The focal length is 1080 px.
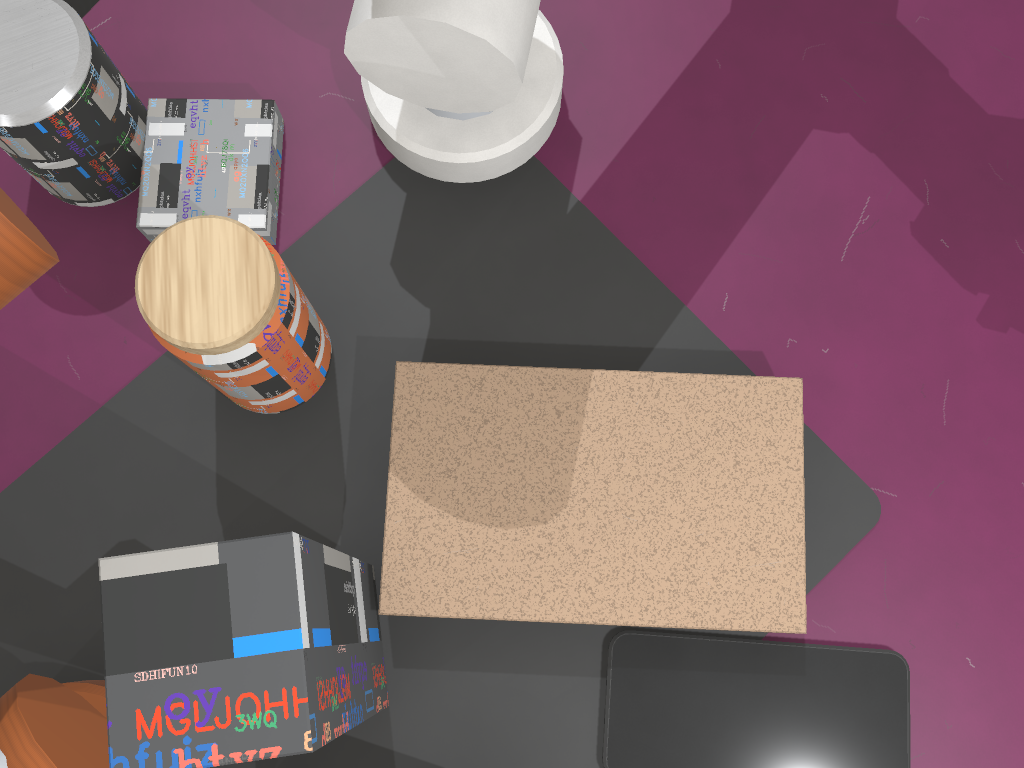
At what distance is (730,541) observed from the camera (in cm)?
53.7

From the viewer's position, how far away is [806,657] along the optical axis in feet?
1.821

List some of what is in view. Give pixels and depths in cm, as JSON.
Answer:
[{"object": "box", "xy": [211, 163], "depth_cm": 59.8}]

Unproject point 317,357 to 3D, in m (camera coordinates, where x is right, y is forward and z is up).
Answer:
(-0.101, 0.560, 0.014)

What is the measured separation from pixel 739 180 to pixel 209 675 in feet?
1.357

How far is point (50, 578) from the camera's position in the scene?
0.574m

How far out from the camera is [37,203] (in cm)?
62.3

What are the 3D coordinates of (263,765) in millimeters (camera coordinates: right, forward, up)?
(-128, 553, -196)

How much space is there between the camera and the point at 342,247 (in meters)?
0.614

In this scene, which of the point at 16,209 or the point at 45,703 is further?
the point at 45,703

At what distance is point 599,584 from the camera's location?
53.3 cm

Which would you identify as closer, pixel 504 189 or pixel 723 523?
pixel 723 523

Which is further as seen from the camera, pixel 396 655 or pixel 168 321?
pixel 396 655

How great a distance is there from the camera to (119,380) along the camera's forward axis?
60.0 cm

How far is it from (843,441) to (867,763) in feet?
0.547

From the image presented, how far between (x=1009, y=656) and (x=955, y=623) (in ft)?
0.104

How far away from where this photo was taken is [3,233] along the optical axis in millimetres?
356

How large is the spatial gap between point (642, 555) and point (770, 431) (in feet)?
0.301
